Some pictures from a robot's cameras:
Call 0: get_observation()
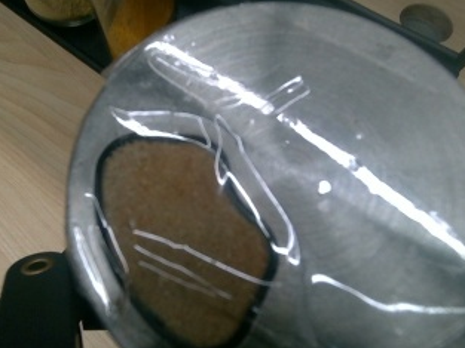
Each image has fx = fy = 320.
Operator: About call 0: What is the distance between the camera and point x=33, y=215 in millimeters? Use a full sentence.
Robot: Looking through the camera, point x=33, y=215 is about 222 mm away.
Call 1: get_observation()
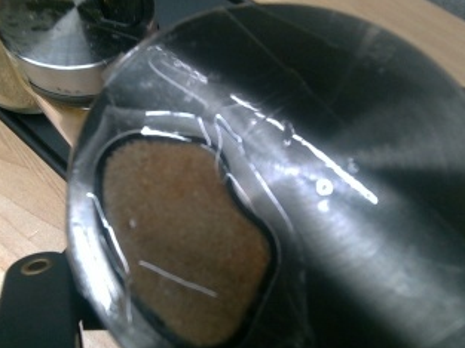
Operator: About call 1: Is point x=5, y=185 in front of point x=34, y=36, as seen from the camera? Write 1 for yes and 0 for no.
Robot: 0
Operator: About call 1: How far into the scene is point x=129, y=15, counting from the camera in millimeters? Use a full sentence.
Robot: Point x=129, y=15 has a depth from the camera of 110 mm.
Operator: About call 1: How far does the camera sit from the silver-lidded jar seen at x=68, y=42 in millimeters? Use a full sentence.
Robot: In camera coordinates, the silver-lidded jar seen at x=68, y=42 has a depth of 105 mm.
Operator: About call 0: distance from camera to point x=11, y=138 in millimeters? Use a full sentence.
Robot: As far as I can tell, point x=11, y=138 is 242 mm from the camera.
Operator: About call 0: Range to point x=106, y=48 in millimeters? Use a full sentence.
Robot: Point x=106, y=48 has a depth from the camera of 265 mm.
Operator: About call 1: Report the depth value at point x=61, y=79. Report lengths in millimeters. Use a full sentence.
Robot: The depth of point x=61, y=79 is 108 mm.
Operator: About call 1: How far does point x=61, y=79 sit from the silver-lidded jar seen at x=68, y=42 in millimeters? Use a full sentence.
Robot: The 3D distance between the silver-lidded jar seen at x=68, y=42 and point x=61, y=79 comes to 13 mm.
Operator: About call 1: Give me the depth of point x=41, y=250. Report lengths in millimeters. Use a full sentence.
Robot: The distance between the lens and point x=41, y=250 is 193 mm.
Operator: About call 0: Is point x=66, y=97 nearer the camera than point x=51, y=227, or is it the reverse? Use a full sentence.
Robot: Of point x=66, y=97 and point x=51, y=227, the shallower in depth is point x=51, y=227.
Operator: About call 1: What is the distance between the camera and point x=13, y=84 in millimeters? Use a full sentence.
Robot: Measured from the camera, point x=13, y=84 is 181 mm away.
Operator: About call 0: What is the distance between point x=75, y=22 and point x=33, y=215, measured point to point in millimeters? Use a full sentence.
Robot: The distance separating point x=75, y=22 and point x=33, y=215 is roughly 161 mm.
